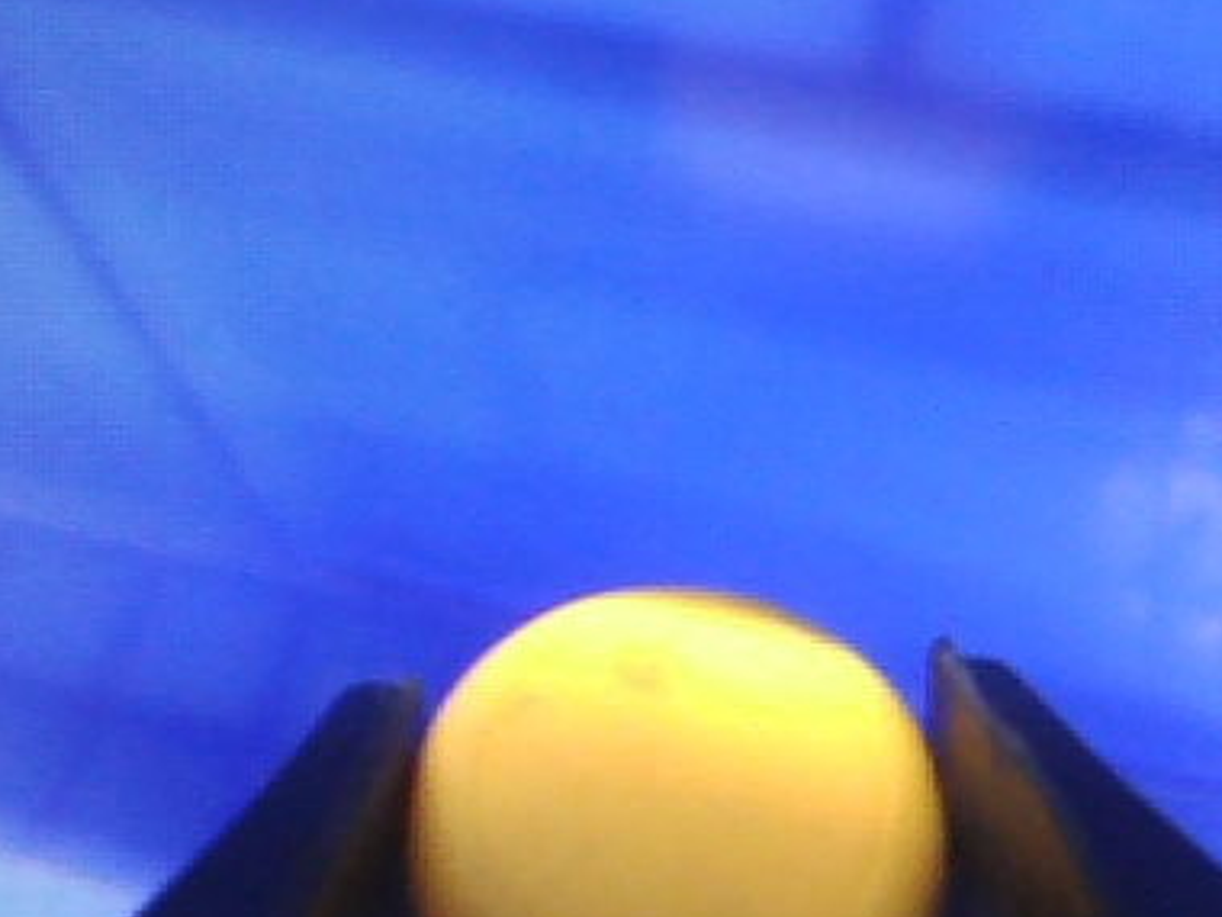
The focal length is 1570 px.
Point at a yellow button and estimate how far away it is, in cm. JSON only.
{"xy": [683, 834], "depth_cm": 8.7}
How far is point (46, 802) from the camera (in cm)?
19.7
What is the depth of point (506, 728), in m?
0.09
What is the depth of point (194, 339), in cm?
15.4
